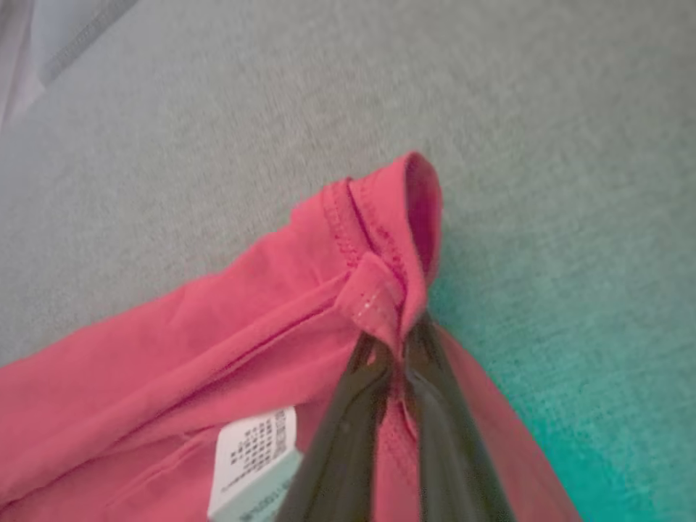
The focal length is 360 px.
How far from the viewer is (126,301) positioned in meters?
0.16

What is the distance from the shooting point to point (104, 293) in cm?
17.0

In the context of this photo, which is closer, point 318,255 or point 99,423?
point 318,255

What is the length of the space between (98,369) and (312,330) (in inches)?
3.75

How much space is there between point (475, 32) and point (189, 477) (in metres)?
0.18

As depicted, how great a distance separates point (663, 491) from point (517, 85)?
0.12m

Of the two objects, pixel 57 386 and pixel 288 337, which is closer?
pixel 288 337

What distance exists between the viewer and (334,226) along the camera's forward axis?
4.33 inches

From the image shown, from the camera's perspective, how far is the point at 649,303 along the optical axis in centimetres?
8.2

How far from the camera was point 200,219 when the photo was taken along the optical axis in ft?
0.52

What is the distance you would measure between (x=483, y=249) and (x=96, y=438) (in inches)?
5.97

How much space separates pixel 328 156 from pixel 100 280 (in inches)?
4.75

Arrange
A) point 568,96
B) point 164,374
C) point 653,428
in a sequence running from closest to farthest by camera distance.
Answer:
1. point 653,428
2. point 568,96
3. point 164,374

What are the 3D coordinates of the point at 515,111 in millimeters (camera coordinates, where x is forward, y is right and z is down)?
(112, 53, -48)

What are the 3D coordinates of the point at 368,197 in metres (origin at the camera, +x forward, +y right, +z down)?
(0.105, 0.006, -0.018)

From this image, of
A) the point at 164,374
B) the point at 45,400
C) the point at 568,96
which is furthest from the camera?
the point at 45,400

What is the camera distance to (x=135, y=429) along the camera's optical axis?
0.432ft

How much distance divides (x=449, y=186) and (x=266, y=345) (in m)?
0.08

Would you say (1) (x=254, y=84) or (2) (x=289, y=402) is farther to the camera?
(1) (x=254, y=84)

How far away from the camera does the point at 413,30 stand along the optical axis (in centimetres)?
14.0

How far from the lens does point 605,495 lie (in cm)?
7.5

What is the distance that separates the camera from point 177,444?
0.415 feet

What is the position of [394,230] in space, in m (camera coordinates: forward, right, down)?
(0.098, 0.013, -0.008)
